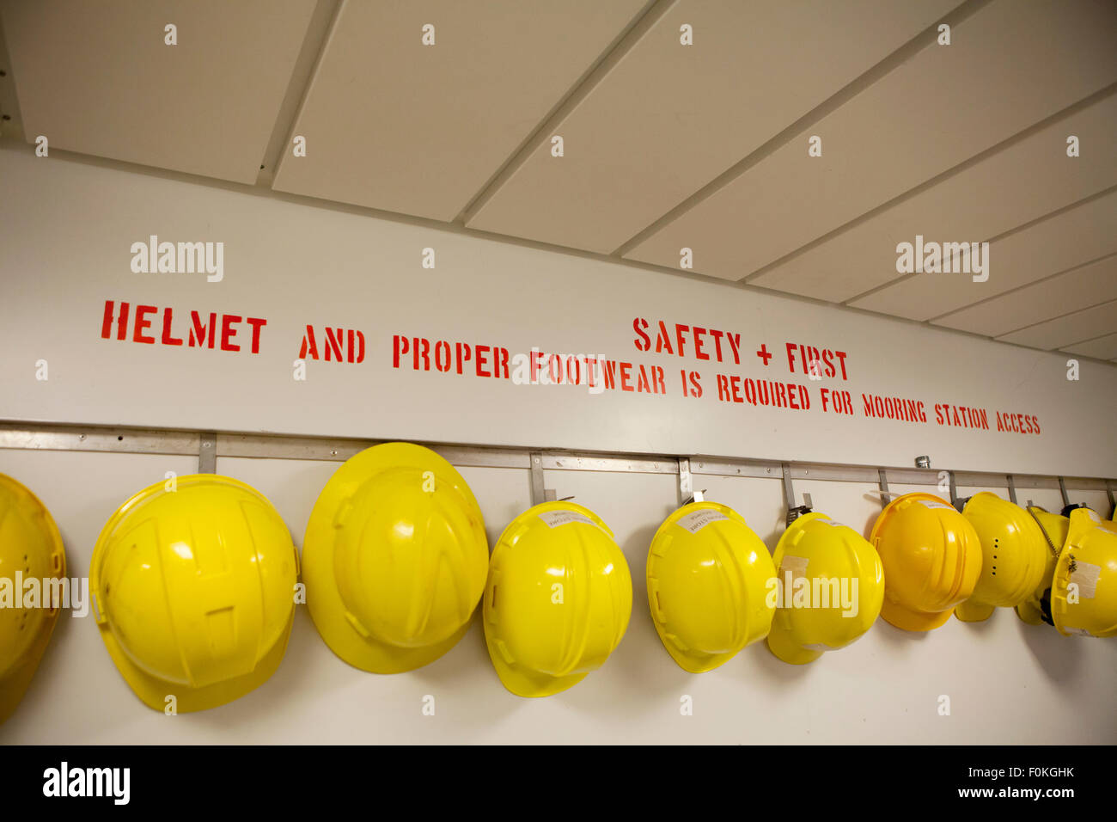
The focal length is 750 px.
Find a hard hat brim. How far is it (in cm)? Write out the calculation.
Position in the image: (193, 695)
Opposite edges: (124, 679), (274, 672)
Size in pixels = sqrt((274 - 124)^2 + (679 - 672)^2) = 150 px
Real size: about 17.9 cm
Distance = focal length * real size / size in pixels = 750 * 17.9 / 150 = 89.5 cm
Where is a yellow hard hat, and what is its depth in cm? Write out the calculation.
Position in the image: (194, 591)
Opposite edges: (186, 711), (201, 475)
Size in pixels = sqrt((201 - 186)^2 + (711 - 475)^2) = 236 px
Real size: about 26.4 cm
Distance = focal length * real size / size in pixels = 750 * 26.4 / 236 = 83.9 cm
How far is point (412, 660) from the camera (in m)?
1.027
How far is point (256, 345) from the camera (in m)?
1.023
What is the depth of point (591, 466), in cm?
125.2
